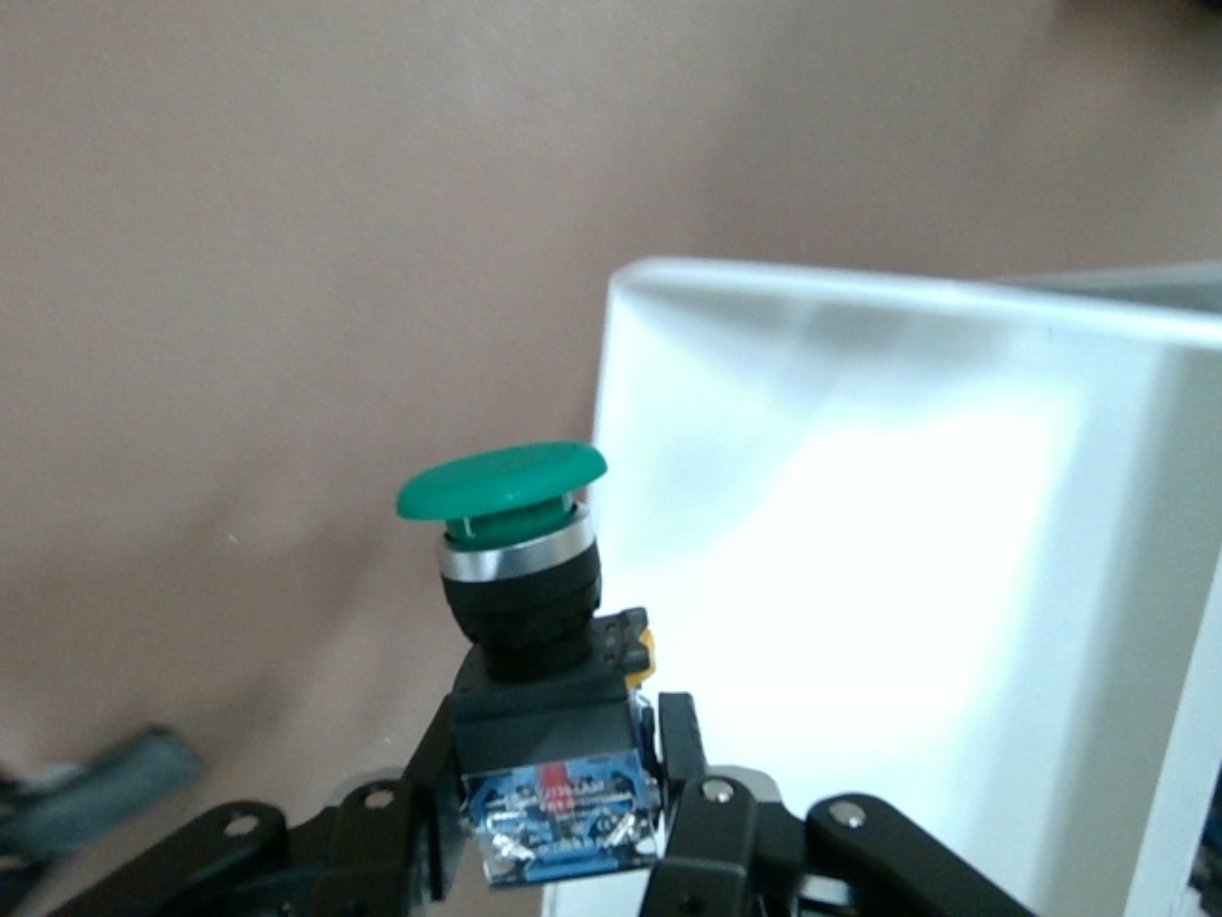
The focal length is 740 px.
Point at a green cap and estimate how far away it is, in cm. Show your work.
Location: (499, 497)
Edge pixels: (402, 517), (597, 478)
Size in pixels = √((597 − 402)² + (517 − 478)²) = 199 px
Real size ≈ 3.7 cm
Depth = focal length × real size / size in pixels = 740 × 3.7 / 199 = 13.8 cm
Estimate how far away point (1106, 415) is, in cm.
28.2
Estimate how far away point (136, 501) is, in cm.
29.3
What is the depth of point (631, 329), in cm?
27.9
